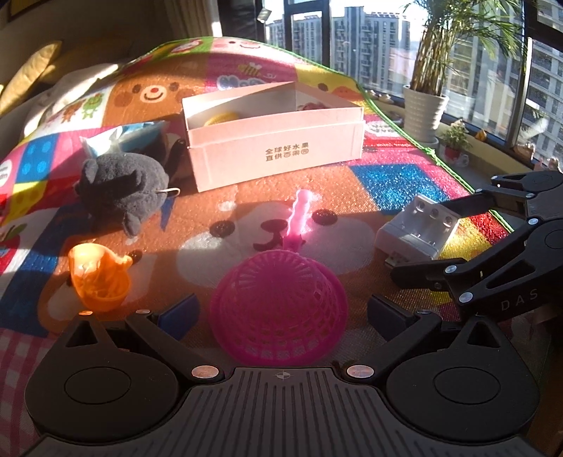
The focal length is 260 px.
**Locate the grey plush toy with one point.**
(123, 186)

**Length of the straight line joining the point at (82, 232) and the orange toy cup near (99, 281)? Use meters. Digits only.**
0.112

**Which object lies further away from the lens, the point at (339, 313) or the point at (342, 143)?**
point at (342, 143)

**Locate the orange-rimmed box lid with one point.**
not found

